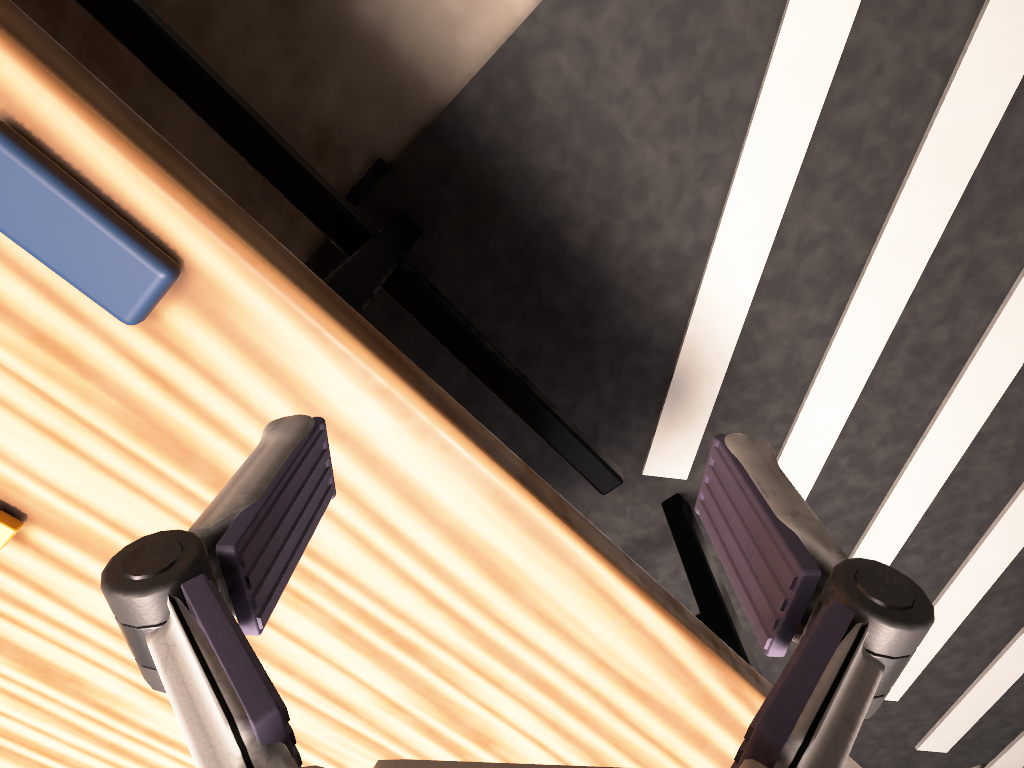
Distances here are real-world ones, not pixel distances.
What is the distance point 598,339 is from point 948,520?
1.153 metres

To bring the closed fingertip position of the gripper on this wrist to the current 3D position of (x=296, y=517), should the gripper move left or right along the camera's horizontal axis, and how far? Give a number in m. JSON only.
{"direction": "left", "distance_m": 0.049}

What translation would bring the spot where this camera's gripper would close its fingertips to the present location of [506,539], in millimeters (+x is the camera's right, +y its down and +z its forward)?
(-7, 121, 335)

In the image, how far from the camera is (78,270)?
1.104 ft

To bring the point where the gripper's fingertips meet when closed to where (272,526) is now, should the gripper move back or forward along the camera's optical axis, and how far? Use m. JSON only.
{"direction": "back", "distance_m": 0.031}

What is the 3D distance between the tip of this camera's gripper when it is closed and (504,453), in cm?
32.6

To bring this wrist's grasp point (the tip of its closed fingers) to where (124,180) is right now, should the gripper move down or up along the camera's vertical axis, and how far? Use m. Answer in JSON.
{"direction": "up", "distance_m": 0.150}

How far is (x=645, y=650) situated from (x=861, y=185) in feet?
3.308

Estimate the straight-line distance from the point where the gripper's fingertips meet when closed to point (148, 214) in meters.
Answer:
0.341

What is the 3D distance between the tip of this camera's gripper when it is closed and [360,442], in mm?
314

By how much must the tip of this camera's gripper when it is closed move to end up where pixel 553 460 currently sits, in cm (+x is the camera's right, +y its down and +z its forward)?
(10.8, 18.2, 122.9)

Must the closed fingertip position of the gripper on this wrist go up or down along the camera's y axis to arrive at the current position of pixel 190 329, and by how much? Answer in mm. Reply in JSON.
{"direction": "up", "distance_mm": 60}

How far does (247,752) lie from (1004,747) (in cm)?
300.8

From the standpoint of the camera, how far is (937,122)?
970 mm

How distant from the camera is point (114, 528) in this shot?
470 mm

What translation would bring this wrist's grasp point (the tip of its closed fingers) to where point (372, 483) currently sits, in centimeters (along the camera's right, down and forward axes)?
(-12.1, 6.5, 30.6)

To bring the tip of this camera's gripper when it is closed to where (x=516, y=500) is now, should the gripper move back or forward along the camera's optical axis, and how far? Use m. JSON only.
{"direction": "forward", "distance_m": 0.313}

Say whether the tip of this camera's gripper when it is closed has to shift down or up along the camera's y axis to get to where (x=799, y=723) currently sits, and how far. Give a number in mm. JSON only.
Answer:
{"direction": "down", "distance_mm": 24}

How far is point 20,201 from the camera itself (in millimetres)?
316

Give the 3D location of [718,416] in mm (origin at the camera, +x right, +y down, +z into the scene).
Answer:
(517, 81, 1293)
